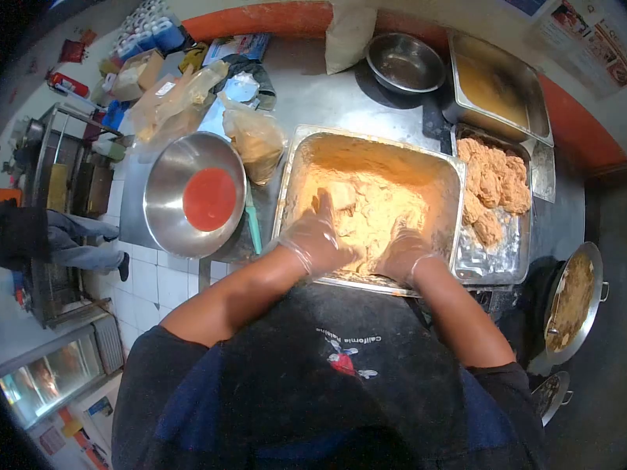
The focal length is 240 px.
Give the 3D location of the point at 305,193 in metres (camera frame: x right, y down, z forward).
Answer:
(-0.018, -0.087, 0.500)

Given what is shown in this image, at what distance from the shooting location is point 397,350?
0.232 m

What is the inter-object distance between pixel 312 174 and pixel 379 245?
210 millimetres

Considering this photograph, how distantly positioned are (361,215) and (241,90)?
404 mm

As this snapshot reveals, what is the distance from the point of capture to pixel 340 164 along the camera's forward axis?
1.690ft

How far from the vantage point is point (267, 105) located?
0.527 meters

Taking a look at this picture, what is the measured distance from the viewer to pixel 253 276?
0.993 ft

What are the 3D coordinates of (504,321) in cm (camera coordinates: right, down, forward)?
(71.0, 33.2, 64.6)

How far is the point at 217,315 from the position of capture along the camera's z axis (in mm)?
276

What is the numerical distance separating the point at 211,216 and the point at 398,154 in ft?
1.402

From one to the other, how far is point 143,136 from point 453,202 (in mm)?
786

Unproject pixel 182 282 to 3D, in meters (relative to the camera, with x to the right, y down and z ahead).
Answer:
(-0.887, 0.310, 1.420)

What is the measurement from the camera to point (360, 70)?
51.2 centimetres

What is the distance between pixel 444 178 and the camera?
0.408 metres

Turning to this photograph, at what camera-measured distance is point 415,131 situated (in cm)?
51.2

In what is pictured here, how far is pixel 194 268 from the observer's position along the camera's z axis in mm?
1401

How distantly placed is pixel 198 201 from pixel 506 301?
1.030 meters

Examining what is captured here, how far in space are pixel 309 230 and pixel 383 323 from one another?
17.7cm
